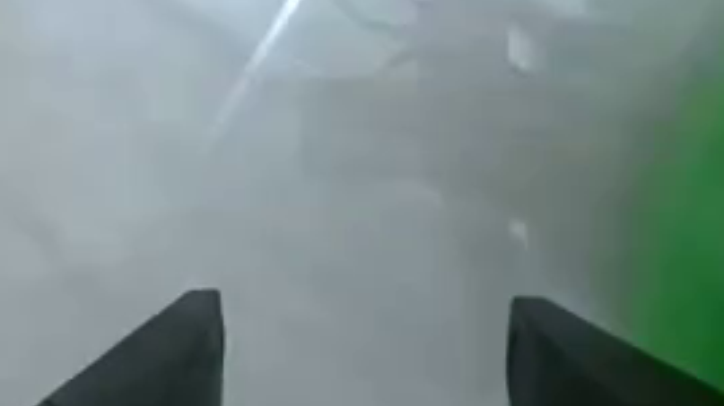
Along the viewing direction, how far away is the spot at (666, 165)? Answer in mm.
271 millimeters
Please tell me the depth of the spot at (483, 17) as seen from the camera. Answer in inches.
10.5 inches
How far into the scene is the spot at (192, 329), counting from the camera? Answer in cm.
9.2 centimeters
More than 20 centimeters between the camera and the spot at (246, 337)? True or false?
true
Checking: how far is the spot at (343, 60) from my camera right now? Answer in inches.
10.8 inches
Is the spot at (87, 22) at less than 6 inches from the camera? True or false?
false
